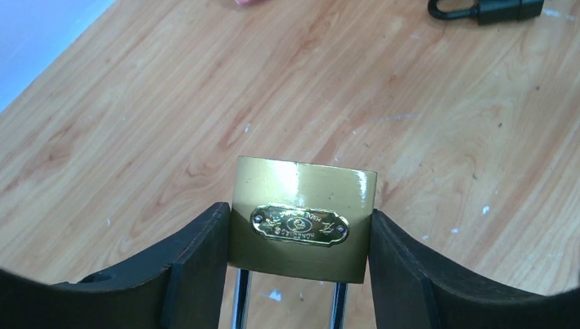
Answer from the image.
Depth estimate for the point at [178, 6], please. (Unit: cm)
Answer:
47.7 centimetres
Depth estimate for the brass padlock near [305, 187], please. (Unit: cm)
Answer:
13.6 centimetres
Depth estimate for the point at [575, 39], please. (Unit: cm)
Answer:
27.9 centimetres
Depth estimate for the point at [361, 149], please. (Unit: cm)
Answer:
29.7 centimetres
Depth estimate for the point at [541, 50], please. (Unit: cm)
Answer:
28.4 centimetres
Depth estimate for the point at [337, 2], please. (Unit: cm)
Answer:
38.5 centimetres
